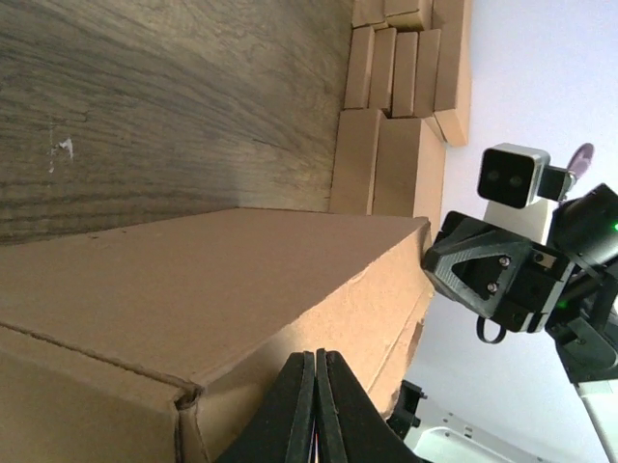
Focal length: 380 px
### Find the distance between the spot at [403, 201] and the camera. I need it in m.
0.53

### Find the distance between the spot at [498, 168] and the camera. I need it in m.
0.29

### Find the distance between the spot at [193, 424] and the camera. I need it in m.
0.07

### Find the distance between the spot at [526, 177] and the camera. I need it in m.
0.27

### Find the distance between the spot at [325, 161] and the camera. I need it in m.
0.55

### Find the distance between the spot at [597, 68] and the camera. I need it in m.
0.65

